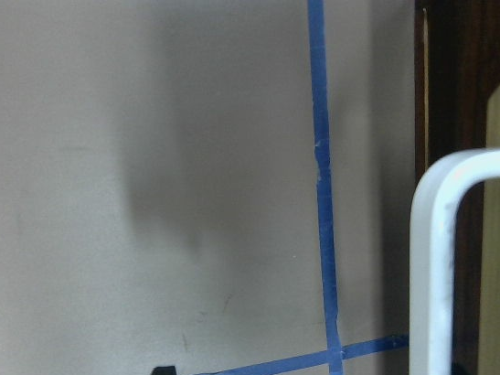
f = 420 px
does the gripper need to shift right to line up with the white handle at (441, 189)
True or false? true
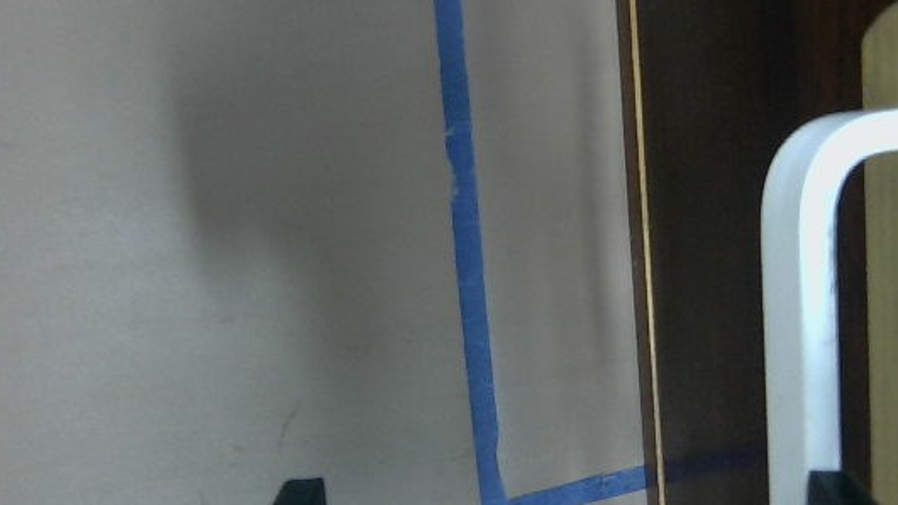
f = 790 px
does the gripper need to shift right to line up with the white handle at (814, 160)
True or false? true
